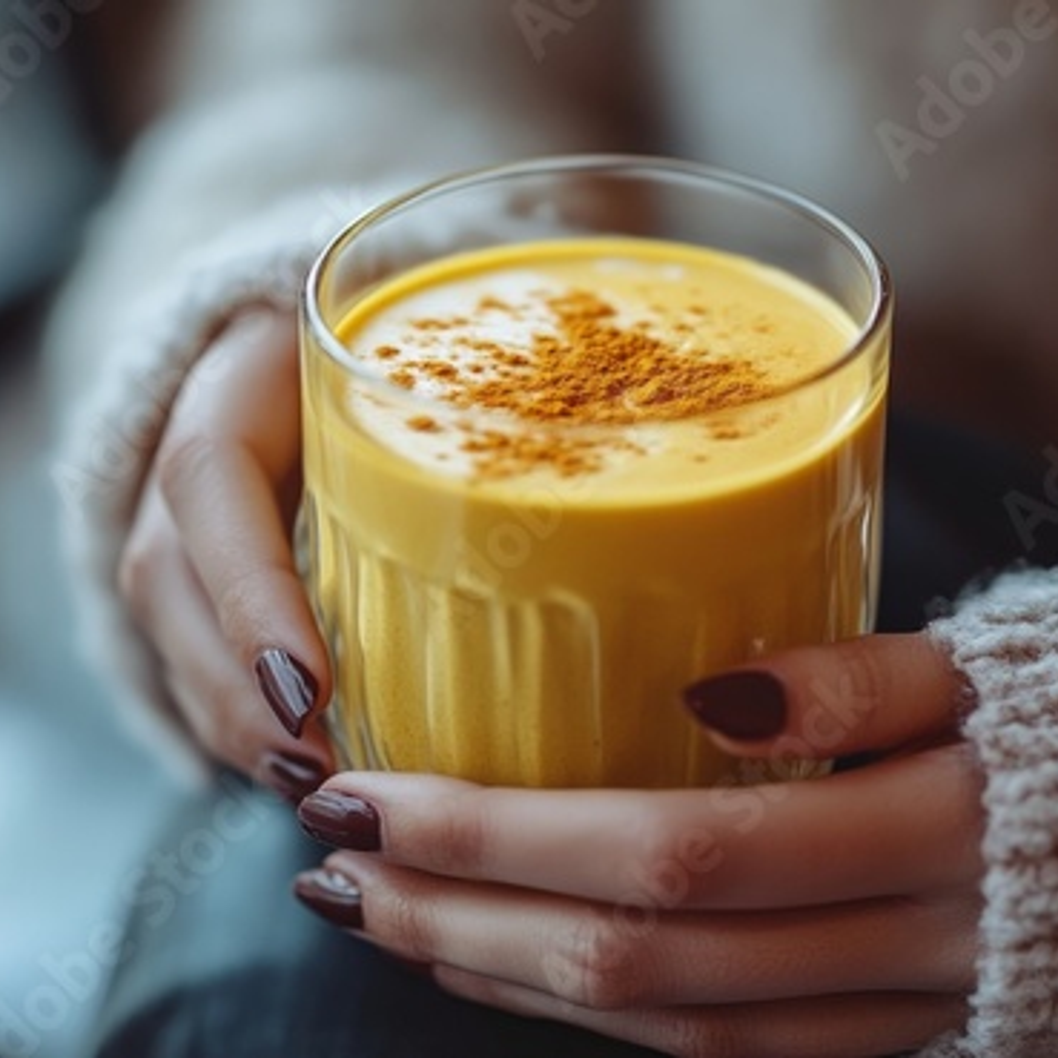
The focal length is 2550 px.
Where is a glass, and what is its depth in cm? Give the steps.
Pixel: (586, 540)
Opposite edges: (397, 764), (781, 190)
Span in the image = √((781 - 397)² + (764 - 190)²) = 691 px
Physical span ≈ 9.8 cm
Depth = focal length · physical span / span in the image = 2550 · 9.8 / 691 = 36.2 cm
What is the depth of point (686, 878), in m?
0.345
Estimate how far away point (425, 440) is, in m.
0.353
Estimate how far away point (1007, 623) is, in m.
0.373
